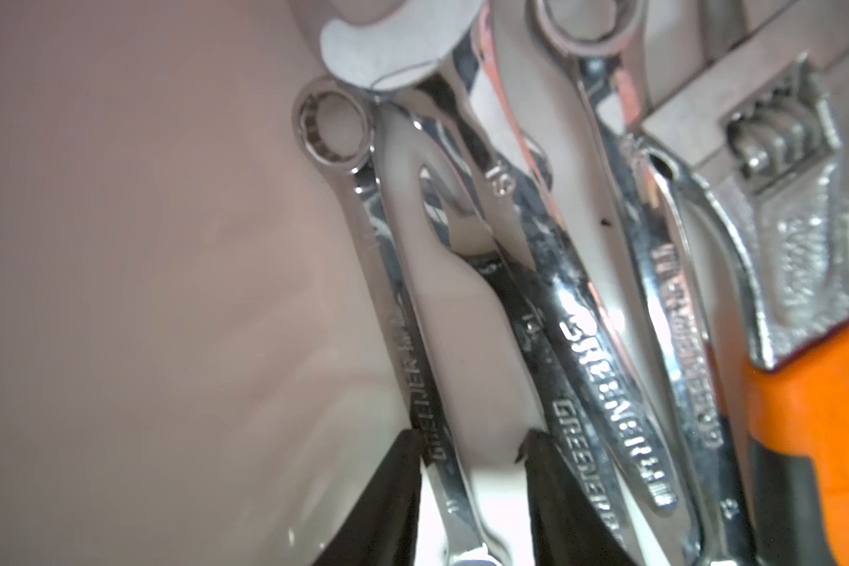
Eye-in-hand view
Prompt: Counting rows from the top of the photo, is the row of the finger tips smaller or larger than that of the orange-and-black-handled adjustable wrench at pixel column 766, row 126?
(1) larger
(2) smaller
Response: 1

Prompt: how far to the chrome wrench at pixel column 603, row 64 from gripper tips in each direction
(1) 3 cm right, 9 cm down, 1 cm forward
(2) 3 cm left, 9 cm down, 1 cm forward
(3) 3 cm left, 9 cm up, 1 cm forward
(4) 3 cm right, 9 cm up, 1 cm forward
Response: 4

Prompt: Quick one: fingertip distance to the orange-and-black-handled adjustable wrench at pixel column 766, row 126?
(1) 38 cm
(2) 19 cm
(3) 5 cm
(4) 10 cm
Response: 4

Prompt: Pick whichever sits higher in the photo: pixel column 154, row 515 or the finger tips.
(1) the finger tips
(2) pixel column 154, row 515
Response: 1

